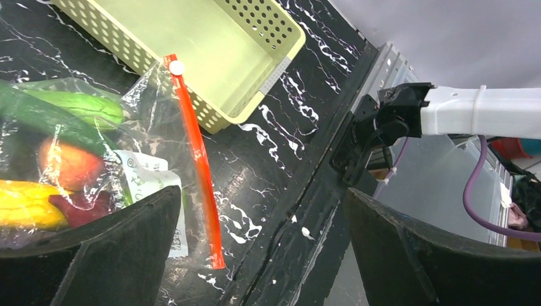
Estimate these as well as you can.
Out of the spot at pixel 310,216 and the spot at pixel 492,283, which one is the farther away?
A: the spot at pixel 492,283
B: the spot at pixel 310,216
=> B
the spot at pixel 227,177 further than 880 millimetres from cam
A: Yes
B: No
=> B
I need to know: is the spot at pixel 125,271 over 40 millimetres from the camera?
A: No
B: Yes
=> B
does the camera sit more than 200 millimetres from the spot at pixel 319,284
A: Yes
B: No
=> A
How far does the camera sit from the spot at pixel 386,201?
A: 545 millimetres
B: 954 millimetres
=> A
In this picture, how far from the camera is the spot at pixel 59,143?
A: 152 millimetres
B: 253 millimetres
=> B
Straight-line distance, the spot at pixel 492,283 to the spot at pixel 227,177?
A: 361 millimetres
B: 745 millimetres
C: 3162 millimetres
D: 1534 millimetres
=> A
